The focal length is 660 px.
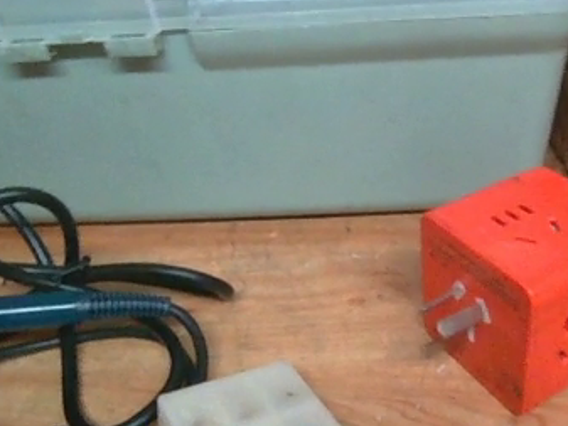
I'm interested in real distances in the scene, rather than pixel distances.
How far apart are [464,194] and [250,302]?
11.7 centimetres

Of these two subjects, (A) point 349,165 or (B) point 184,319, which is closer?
(B) point 184,319

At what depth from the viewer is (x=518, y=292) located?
0.194 metres

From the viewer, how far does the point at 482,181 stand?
0.313m

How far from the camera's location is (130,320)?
0.292m

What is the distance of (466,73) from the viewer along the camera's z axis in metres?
0.277

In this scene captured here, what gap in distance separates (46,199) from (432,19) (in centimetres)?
16.5

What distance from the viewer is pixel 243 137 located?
315mm

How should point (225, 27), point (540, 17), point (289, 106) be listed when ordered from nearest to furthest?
point (540, 17), point (225, 27), point (289, 106)

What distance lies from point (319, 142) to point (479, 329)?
0.126m

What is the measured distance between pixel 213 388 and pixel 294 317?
0.068 metres

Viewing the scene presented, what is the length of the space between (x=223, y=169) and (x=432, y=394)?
0.501 feet

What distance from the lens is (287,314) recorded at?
11.30 inches

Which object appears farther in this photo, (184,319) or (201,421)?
(184,319)

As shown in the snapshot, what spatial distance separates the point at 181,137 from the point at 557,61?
0.570 ft

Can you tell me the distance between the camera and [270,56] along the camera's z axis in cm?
28.3

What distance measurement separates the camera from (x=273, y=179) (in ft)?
1.078

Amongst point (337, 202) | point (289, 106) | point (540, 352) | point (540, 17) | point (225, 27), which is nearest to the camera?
point (540, 352)

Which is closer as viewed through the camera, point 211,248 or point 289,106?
point 289,106

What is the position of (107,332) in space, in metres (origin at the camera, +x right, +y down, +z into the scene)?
(-0.073, 0.050, 0.288)

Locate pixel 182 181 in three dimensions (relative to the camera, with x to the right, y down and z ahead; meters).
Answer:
(-0.048, -0.016, 0.336)

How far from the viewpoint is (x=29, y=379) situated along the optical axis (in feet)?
0.905

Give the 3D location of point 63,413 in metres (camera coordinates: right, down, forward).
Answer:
(-0.081, 0.075, 0.257)
